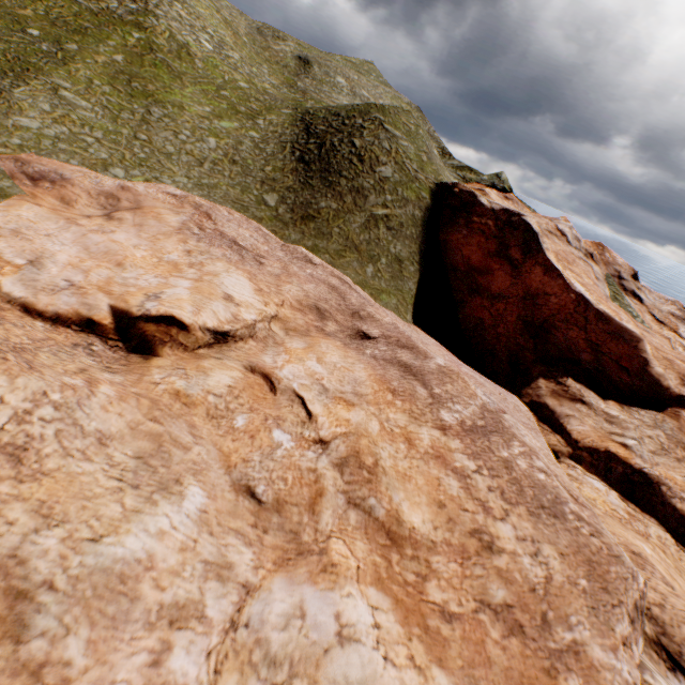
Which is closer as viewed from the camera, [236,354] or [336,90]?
[236,354]

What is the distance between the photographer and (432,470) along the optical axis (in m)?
13.0

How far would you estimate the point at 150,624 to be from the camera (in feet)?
25.5

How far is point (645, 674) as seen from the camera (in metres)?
9.47

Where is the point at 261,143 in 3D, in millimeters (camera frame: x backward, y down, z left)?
(-31109, -18034, 7340)

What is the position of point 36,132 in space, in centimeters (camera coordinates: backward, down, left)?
(-2131, -1309, 1901)

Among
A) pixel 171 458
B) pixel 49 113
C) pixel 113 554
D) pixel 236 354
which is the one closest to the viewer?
pixel 113 554

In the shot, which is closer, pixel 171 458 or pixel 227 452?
pixel 171 458

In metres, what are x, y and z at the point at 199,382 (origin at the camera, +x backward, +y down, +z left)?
(-13.23, 1.55, 5.52)

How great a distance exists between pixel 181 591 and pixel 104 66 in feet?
127

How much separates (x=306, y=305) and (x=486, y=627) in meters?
15.0

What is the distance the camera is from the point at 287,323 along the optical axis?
1791cm

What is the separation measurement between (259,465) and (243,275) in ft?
34.5

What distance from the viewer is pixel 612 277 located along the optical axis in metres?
36.8

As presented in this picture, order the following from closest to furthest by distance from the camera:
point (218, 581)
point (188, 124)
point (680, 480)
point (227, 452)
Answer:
point (218, 581) → point (227, 452) → point (680, 480) → point (188, 124)

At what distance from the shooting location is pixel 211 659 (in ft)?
25.7

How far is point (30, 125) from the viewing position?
21.4 metres

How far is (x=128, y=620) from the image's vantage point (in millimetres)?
7684

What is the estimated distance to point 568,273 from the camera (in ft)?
89.0

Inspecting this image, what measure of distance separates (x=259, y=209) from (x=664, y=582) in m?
29.9

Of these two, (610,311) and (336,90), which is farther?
(336,90)

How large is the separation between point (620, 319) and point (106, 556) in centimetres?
3121

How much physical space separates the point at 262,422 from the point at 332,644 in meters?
7.03
